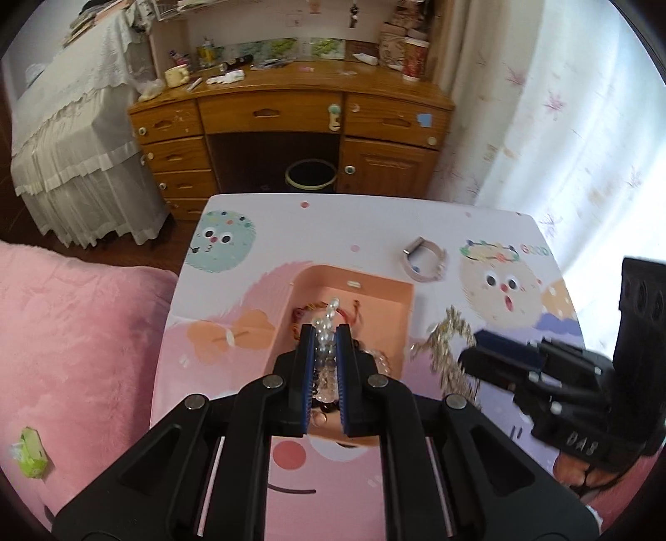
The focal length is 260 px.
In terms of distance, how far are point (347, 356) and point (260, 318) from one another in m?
0.23

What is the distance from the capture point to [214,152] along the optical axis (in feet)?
2.86

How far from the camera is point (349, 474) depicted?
7.81 inches

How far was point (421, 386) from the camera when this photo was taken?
25.5cm

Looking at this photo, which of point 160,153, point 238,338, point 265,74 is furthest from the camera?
point 160,153

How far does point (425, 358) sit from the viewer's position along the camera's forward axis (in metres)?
0.27

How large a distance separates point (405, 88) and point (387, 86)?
0.07 metres

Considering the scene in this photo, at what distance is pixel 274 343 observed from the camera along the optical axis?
0.776ft

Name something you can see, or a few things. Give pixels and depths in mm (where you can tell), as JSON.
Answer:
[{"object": "pink bed", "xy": [79, 333]}, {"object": "red cord bracelet", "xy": [306, 310]}, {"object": "pearl bracelet", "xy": [327, 328]}, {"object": "comb", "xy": [448, 337]}, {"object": "green packet", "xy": [31, 453]}, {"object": "wooden desk", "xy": [291, 121], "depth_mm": 739}]

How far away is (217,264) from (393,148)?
0.70 m

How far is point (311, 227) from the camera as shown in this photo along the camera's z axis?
383 mm

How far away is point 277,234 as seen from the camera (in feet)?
1.22

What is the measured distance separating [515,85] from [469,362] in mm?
558

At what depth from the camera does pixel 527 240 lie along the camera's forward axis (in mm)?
396

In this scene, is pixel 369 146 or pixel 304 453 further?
pixel 369 146

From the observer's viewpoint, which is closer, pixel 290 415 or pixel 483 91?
pixel 290 415

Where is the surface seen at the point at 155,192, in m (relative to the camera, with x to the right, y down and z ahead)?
(-0.875, -0.359, 1.057)

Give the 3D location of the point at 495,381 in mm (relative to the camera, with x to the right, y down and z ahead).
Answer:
(99, 70, 117)
